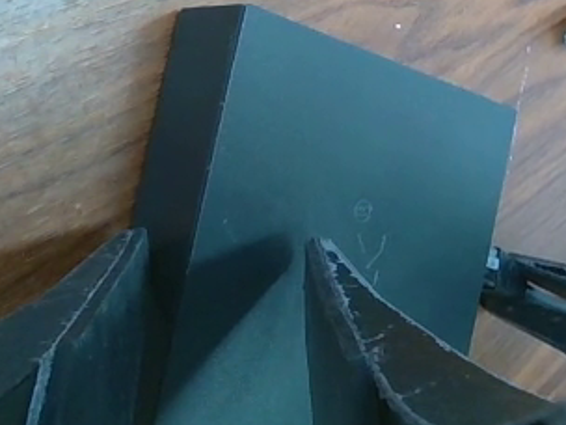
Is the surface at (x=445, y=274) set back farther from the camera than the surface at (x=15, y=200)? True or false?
true
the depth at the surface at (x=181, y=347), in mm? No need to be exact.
Approximately 142mm.
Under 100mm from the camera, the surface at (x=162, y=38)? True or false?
false
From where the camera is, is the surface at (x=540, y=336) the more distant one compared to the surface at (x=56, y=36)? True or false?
true
